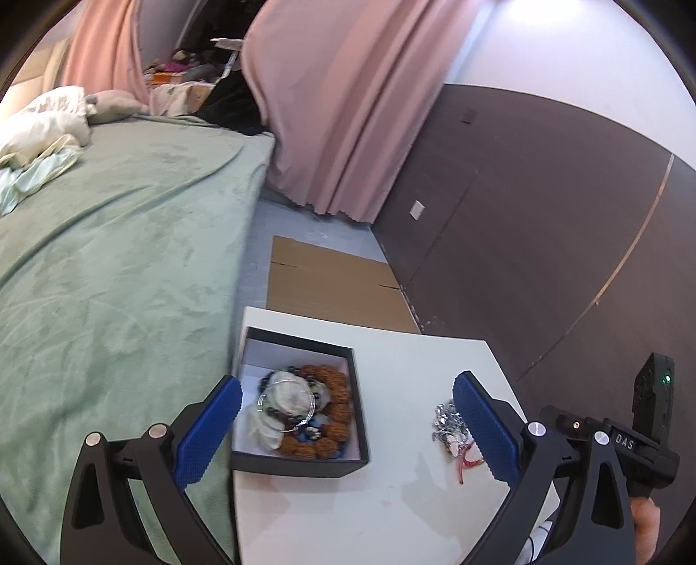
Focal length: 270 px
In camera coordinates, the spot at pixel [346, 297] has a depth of 120.1 cm.
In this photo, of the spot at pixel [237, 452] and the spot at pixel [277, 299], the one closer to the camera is the spot at pixel [237, 452].
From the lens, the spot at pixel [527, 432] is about 6.1 cm away.
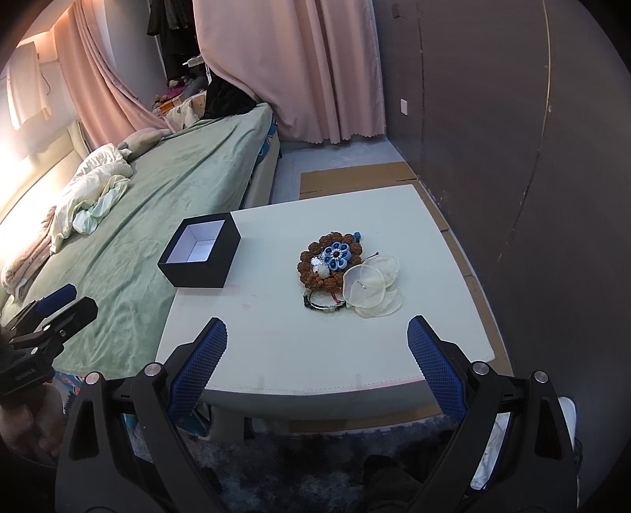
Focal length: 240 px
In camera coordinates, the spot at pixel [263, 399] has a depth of 25.2 cm.
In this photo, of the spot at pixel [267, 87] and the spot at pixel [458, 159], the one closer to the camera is the spot at pixel [458, 159].
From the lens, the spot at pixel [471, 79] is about 51.5 cm away.
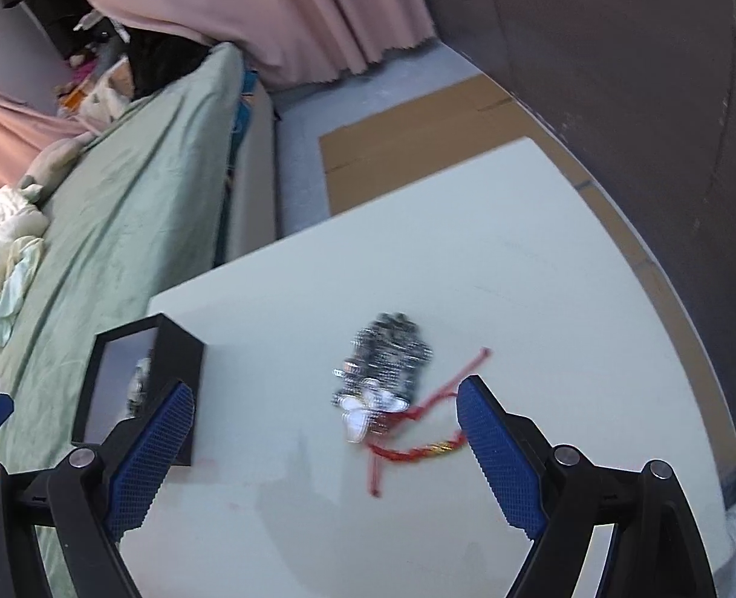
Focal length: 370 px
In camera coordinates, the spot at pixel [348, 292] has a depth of 29.4 cm.
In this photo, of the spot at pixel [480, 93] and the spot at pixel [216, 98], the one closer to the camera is the spot at pixel [216, 98].
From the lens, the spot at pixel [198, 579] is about 19.7 cm away.
